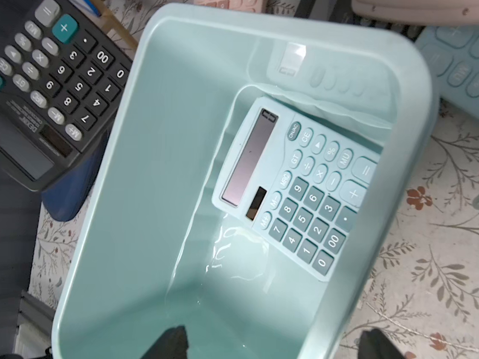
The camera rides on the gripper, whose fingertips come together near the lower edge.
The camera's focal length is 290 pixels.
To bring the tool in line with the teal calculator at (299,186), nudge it right.
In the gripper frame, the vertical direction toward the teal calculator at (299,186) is down.
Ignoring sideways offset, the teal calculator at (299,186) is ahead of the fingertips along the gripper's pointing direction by 7.1in.
